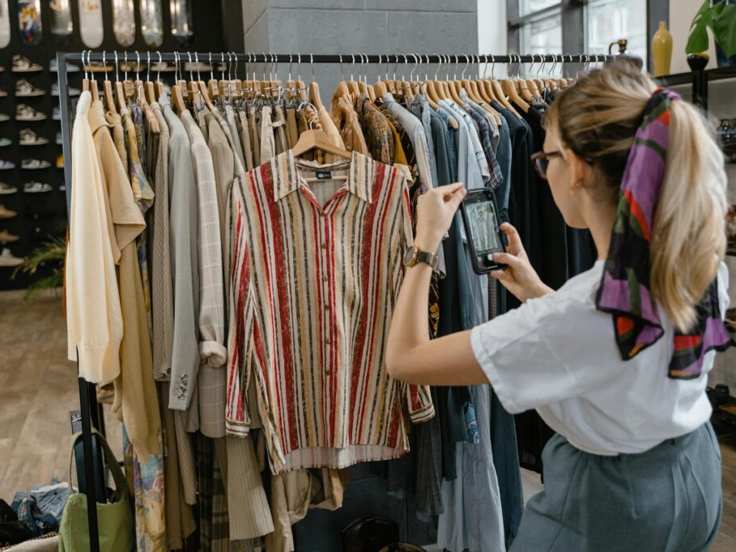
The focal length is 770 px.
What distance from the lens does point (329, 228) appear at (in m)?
2.05

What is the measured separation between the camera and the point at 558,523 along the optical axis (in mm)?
1255

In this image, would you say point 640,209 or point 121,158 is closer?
point 640,209

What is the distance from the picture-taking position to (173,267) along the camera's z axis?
2.01m

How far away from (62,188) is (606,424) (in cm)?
824

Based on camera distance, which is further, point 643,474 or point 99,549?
point 99,549

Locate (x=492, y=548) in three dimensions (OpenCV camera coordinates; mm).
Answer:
(364, 797, 2252)

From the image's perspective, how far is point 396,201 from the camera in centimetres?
208

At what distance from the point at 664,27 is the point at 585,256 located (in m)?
2.28

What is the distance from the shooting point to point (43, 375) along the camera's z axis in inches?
208

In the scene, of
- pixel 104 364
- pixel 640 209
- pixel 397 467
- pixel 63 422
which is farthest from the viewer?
pixel 63 422

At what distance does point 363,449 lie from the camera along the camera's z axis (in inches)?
85.2

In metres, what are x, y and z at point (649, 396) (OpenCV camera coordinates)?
(0.41, 0.18, 1.13)

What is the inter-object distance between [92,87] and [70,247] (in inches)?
18.0

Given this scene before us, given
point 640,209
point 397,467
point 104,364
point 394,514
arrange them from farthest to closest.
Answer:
point 394,514 → point 397,467 → point 104,364 → point 640,209

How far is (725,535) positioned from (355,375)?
1674mm

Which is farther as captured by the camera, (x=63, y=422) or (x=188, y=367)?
(x=63, y=422)

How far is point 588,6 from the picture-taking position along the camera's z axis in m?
5.88

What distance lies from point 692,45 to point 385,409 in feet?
8.53

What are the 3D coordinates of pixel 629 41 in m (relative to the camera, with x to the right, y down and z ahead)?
(1.80, -1.61, 5.31)

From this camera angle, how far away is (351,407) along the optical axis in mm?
2138

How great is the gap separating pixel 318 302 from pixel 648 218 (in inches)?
44.9

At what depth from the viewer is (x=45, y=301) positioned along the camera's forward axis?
8008mm
